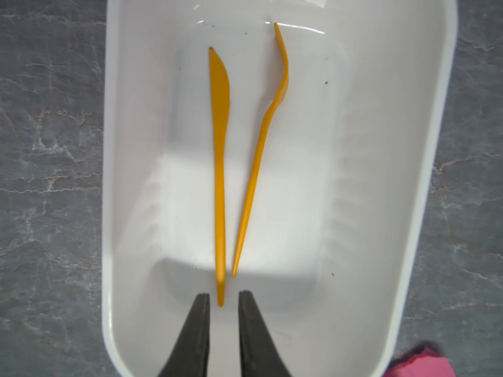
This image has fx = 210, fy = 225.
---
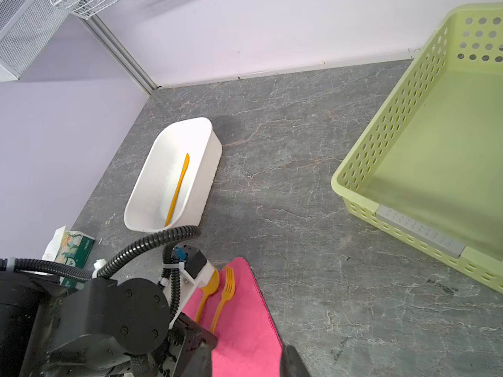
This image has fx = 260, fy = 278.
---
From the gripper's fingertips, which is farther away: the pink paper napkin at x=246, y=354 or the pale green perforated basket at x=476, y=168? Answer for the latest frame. the pale green perforated basket
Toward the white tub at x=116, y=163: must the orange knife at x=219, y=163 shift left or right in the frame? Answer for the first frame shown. left
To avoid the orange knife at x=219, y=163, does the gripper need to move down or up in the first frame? down
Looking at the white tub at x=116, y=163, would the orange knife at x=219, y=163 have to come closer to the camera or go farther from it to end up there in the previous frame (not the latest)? closer
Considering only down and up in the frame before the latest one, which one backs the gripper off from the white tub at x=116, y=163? down
